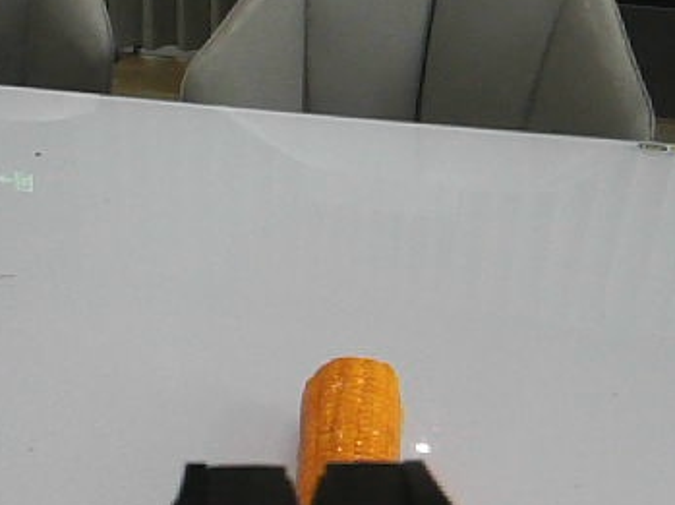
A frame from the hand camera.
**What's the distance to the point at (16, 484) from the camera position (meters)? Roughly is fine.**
It's about 0.39 m away.

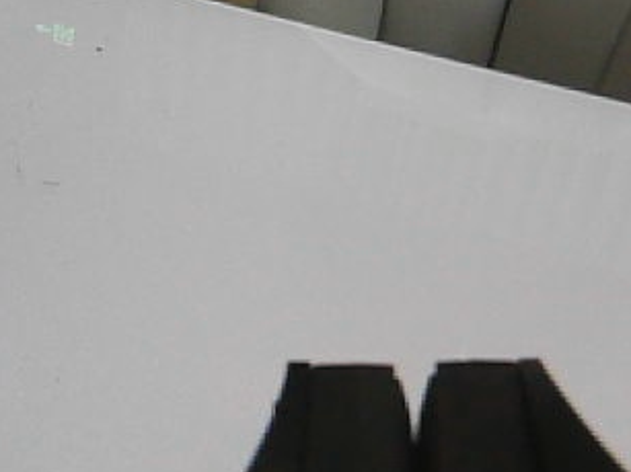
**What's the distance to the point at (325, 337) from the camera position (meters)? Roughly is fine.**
It's about 0.51 m away.

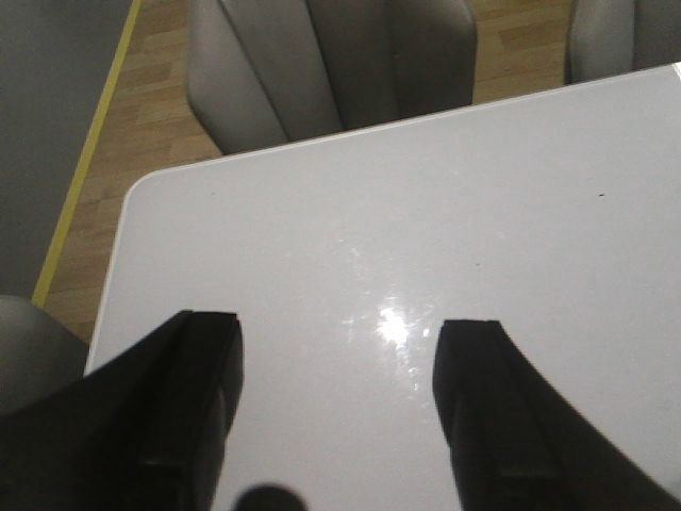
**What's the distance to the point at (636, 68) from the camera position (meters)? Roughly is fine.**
It's about 0.76 m away.

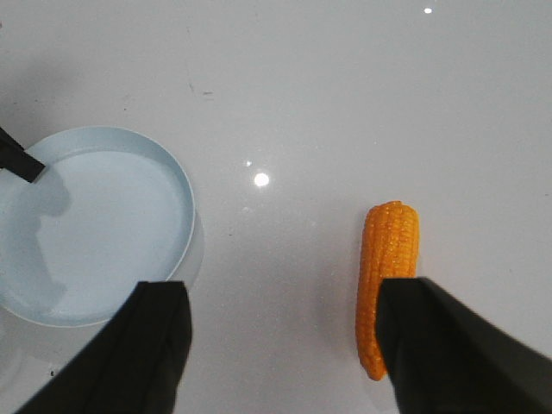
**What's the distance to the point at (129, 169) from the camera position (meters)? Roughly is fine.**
It's about 0.43 m away.

